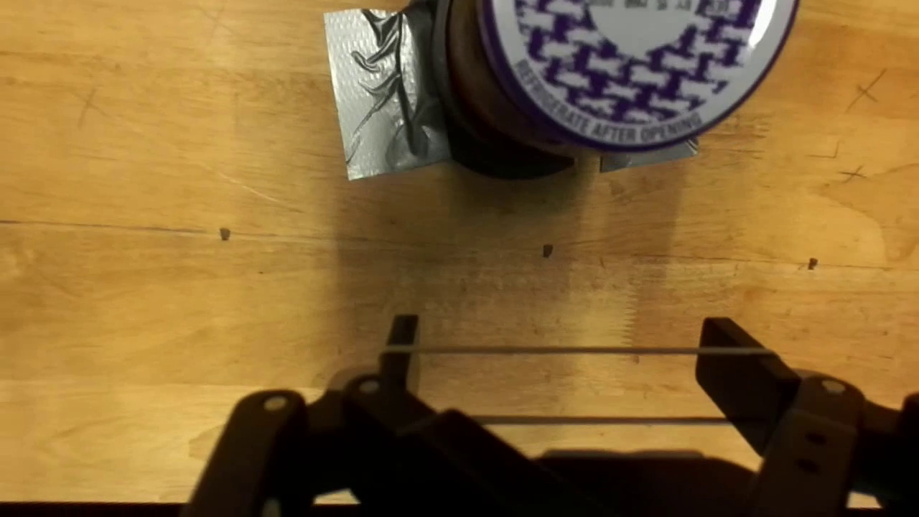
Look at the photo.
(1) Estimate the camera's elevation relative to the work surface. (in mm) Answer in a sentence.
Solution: The lens's height over the work surface is 243 mm.
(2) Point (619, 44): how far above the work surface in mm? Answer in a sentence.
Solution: Measured up from the work surface, point (619, 44) is at 132 mm.
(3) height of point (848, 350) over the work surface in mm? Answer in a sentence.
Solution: Measured up from the work surface, point (848, 350) is at 0 mm.
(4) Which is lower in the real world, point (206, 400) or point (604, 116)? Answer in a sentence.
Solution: The one that's lower is point (206, 400).
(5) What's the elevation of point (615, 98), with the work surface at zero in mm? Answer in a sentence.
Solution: Point (615, 98) is 132 mm above the work surface.
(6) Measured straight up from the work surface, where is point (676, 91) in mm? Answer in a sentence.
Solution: Point (676, 91) is 132 mm above the work surface.
